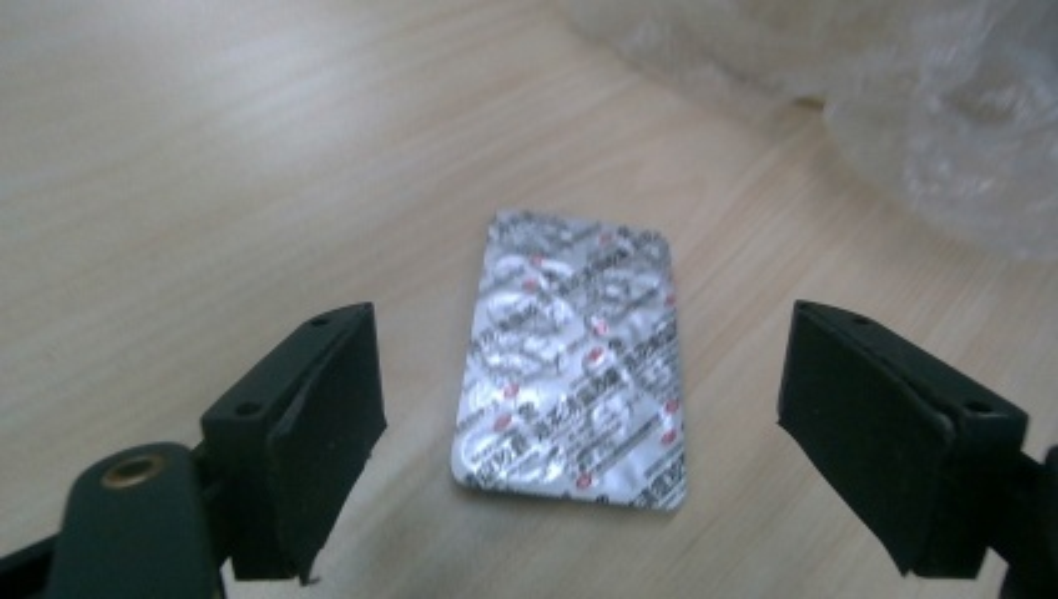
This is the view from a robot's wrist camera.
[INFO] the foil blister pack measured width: 58 millimeters
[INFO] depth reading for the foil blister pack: 146 millimeters
